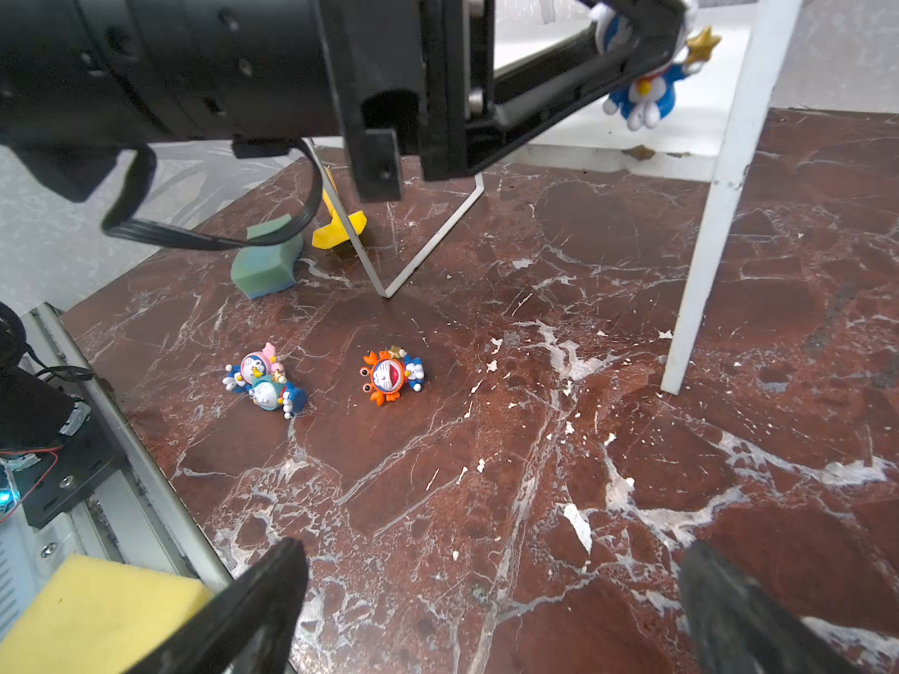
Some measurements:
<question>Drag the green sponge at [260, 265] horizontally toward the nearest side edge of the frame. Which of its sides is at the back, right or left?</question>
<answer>right</answer>
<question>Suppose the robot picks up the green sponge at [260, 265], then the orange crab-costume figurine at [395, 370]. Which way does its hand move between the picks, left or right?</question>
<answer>right</answer>
